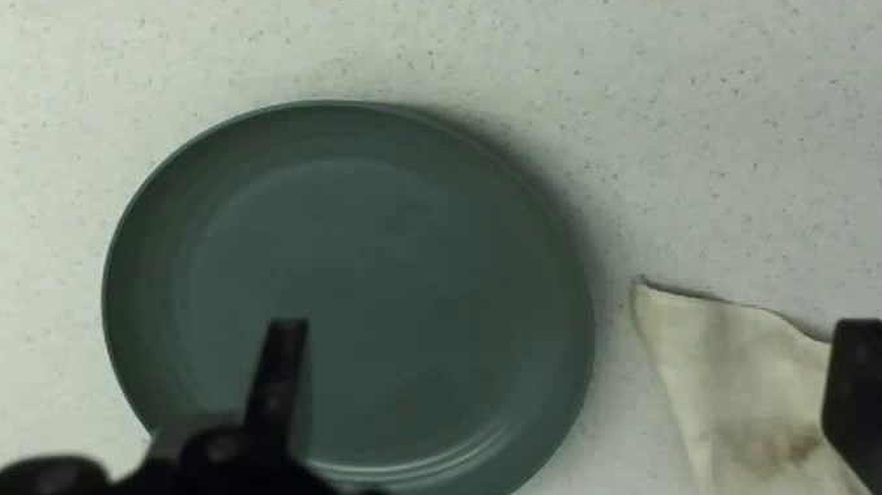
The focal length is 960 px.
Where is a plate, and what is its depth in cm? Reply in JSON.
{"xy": [331, 214], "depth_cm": 49.4}
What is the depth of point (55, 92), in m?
0.493
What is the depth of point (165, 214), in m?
0.501
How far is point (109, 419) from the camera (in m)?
0.574
